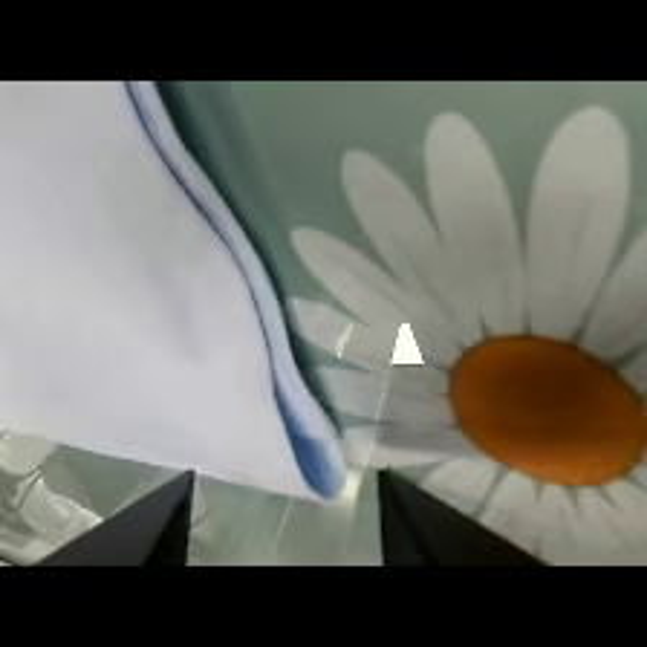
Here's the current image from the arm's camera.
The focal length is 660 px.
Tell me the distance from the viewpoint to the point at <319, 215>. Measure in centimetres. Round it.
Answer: 13 cm.
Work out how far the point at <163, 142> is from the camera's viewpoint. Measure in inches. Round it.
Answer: 5 in.
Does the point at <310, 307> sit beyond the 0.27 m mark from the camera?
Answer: Nope.
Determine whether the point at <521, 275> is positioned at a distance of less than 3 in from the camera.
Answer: Nope.
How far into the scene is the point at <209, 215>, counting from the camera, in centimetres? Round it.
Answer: 15 cm.
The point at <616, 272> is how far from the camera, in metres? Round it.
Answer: 0.11 m.
